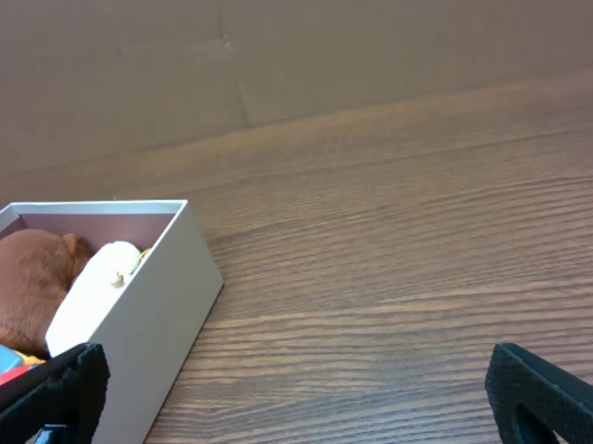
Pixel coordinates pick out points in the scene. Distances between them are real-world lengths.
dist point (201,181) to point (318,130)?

About 0.179 m.

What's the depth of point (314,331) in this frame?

About 0.302 m.

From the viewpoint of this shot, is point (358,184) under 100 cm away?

Yes.

